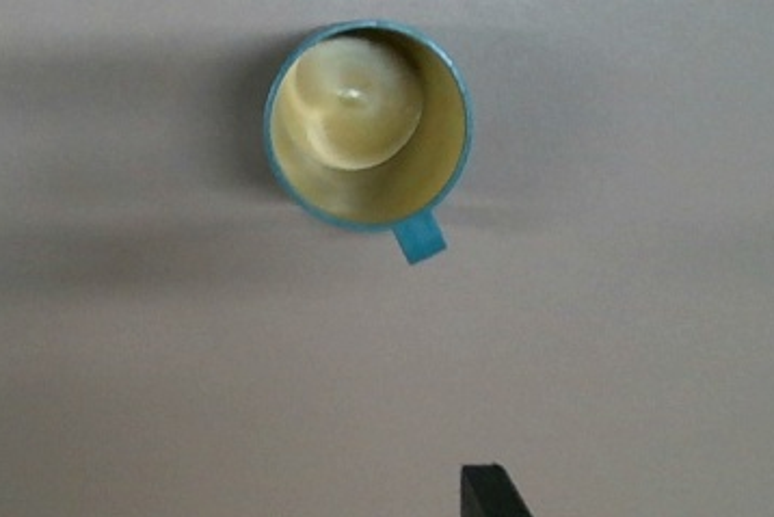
tool-frame move to the cup (cm): 5.9 to the right, 6.1 up and 26.1 forward
